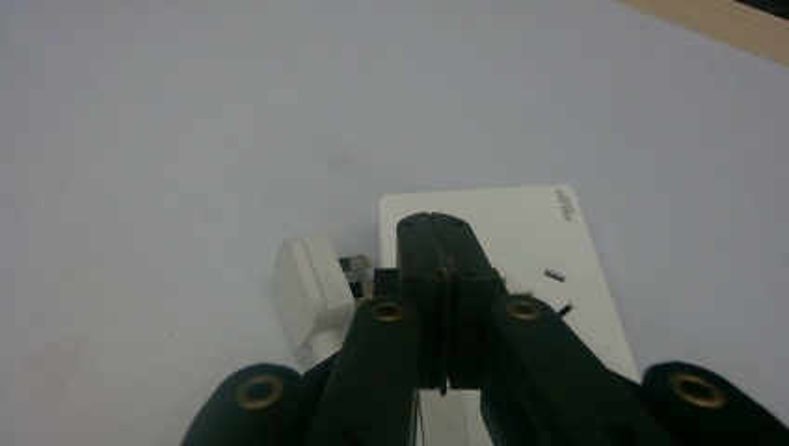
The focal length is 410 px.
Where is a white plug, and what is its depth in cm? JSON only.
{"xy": [313, 294], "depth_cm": 13.5}
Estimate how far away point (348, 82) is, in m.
0.23
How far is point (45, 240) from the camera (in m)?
0.18
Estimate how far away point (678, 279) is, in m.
0.18
